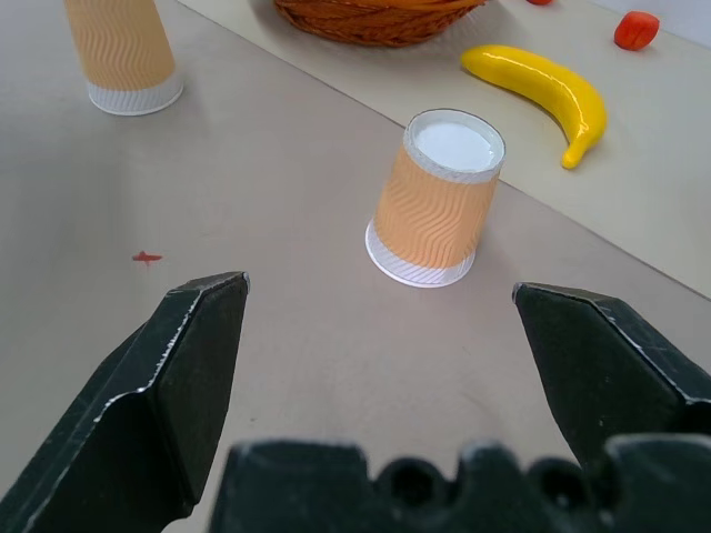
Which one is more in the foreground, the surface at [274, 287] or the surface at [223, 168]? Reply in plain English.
From the camera's viewpoint, the closer of the surface at [274, 287] and the surface at [223, 168] is the surface at [274, 287].

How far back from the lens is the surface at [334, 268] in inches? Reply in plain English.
In camera coordinates, the surface at [334, 268] has a depth of 10.6 inches.

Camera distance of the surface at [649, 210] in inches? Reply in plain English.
The photo places the surface at [649, 210] at a depth of 13.3 inches.

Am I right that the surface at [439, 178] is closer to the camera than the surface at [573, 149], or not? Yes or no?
yes

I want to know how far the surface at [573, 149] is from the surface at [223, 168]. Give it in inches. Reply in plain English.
The Euclidean distance from the surface at [573, 149] to the surface at [223, 168] measures 10.8 inches.

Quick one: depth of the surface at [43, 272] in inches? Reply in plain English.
The camera depth at the surface at [43, 272] is 9.4 inches.

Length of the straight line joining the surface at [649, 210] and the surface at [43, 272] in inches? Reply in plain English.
Measured in 3D, the distance from the surface at [649, 210] to the surface at [43, 272] is 16.3 inches.

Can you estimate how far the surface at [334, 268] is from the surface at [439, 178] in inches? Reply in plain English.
Between the surface at [439, 178] and the surface at [334, 268], the distance is 3.4 inches.

